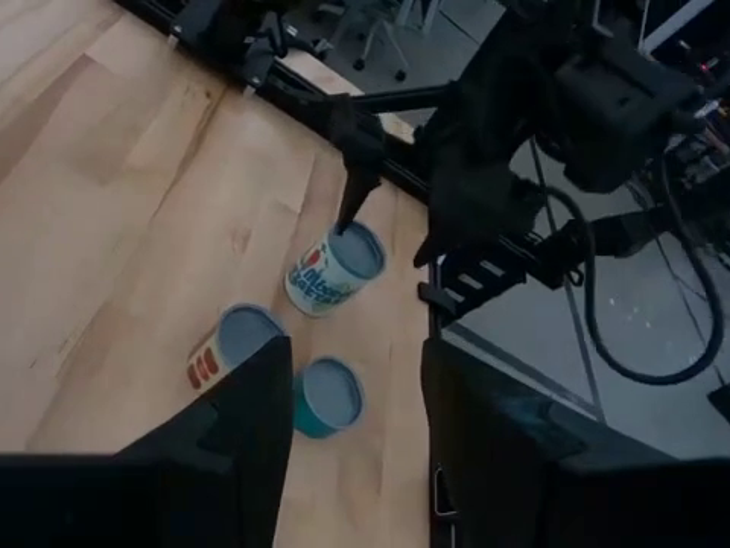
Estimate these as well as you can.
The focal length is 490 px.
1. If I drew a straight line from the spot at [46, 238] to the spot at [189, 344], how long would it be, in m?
0.140 meters.
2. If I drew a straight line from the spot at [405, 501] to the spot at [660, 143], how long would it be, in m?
0.348 meters.
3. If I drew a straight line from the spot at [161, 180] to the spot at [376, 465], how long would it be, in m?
0.340 meters.
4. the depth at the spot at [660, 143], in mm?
312 millimeters.
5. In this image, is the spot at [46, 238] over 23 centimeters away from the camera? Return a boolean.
True
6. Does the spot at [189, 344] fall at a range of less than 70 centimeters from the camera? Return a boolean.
True
